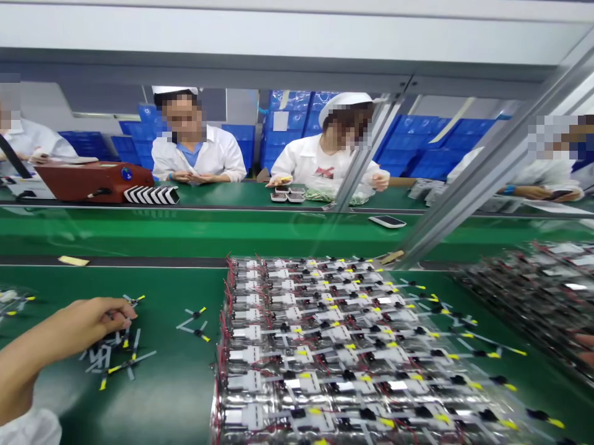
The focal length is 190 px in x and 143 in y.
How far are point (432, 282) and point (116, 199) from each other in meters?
1.004

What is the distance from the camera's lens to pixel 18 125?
572 millimetres

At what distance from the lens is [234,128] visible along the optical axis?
2.969 m

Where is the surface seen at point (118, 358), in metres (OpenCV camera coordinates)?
(-0.249, 0.258, 0.216)

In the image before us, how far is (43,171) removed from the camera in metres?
0.458

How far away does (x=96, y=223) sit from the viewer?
70.6 centimetres

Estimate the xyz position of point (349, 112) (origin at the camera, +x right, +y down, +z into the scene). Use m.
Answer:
(0.178, -0.536, 0.800)

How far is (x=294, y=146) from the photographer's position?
3.368 feet

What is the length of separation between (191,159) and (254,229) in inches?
26.50

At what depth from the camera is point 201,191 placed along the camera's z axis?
948 mm

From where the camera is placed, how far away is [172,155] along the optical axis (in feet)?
3.111

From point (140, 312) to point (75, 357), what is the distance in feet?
0.323

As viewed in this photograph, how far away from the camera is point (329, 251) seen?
1.019m

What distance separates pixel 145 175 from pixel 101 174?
0.250m

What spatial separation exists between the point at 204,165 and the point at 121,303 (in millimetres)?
983

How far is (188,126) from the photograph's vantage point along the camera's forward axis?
0.762 m

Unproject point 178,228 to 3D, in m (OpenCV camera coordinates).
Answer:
(-0.701, 0.045, 1.029)

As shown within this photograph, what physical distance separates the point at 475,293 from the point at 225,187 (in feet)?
3.862
